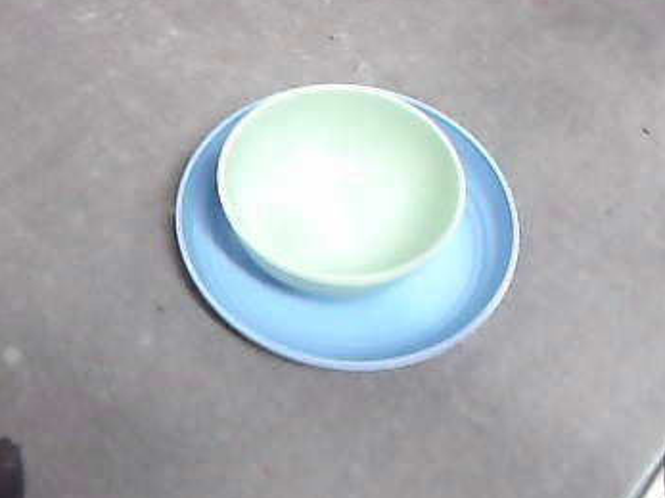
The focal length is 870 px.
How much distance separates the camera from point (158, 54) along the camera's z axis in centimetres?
59.7

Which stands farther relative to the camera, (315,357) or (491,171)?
(491,171)

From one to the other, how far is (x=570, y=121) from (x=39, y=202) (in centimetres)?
35.0

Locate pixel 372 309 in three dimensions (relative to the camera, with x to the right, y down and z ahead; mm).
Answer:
(23, 34, 493)

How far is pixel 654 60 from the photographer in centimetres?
63.2

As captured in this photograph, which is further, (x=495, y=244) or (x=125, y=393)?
(x=495, y=244)

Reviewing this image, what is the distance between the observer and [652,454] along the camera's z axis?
467 millimetres

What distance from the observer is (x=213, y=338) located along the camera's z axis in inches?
19.04

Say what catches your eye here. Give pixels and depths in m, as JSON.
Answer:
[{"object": "plate", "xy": [468, 292], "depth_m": 0.500}, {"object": "bowl", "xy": [338, 182], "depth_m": 0.537}]

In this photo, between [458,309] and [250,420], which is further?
[458,309]

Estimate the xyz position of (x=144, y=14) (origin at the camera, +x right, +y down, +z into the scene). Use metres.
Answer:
(-0.132, -0.165, 0.616)

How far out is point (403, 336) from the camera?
0.483 meters

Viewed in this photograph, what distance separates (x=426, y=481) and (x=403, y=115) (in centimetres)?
20.9

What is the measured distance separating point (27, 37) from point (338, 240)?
26.4cm

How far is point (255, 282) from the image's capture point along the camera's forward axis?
1.632 ft

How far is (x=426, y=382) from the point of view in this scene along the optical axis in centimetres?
48.0

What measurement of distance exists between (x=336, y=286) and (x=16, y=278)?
0.183 meters

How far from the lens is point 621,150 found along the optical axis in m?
0.583
